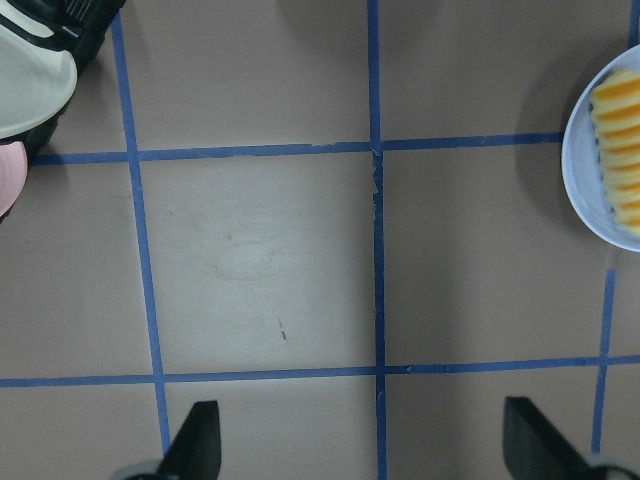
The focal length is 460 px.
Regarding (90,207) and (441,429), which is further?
(441,429)

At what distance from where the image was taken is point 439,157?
45.8 cm

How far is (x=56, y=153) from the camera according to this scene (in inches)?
18.03

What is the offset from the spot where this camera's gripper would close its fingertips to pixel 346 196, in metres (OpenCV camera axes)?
(0.011, -0.103, 0.306)

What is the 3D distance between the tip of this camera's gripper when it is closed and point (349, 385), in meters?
0.364

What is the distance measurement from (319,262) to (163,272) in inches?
6.41

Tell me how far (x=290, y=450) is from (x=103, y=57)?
0.455 meters

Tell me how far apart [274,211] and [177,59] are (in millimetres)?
170

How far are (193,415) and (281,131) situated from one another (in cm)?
35.6

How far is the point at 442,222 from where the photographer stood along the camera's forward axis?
472mm

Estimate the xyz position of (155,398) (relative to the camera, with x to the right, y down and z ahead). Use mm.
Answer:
(-185, 173, 513)

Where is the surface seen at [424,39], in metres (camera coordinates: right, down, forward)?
(0.096, -0.190, 0.435)

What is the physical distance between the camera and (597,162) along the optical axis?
0.459 meters

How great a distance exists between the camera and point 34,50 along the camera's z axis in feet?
1.376

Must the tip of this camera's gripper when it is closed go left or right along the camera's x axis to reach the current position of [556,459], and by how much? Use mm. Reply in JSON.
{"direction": "right", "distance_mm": 44}

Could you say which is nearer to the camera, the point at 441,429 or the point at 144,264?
the point at 144,264

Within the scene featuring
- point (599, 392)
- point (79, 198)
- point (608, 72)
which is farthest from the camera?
point (599, 392)

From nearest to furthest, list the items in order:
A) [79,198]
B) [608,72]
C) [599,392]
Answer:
[608,72] → [79,198] → [599,392]

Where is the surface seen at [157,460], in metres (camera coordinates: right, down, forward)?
(-0.189, 0.250, 0.529)

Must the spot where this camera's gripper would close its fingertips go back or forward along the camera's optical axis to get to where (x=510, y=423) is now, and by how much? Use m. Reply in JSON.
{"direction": "back", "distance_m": 0.020}

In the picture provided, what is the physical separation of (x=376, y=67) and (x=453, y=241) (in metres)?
0.188

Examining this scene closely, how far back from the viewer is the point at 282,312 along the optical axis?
0.492 m

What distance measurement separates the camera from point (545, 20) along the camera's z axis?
433 millimetres

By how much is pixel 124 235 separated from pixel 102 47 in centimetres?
18.1

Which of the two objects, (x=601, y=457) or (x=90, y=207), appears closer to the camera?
(x=90, y=207)

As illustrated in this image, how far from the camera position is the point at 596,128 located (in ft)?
1.465

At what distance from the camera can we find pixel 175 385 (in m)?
0.510
